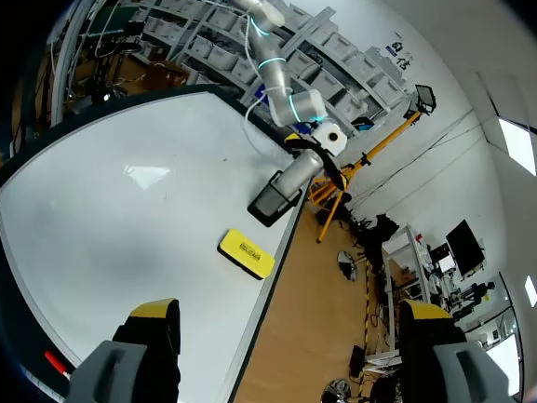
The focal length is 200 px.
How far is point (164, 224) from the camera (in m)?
0.30
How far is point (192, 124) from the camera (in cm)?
48.7
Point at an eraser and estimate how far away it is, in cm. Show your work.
Pixel: (247, 251)
Endpoints: (222, 236), (271, 272)
Apparent size = sqrt((271 - 222)^2 + (272 - 236)^2) = 61 px
Physical size: about 11.4 cm
Distance = focal length * physical size / apparent size = 200 * 11.4 / 61 = 37.4 cm
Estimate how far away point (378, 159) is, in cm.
230.7
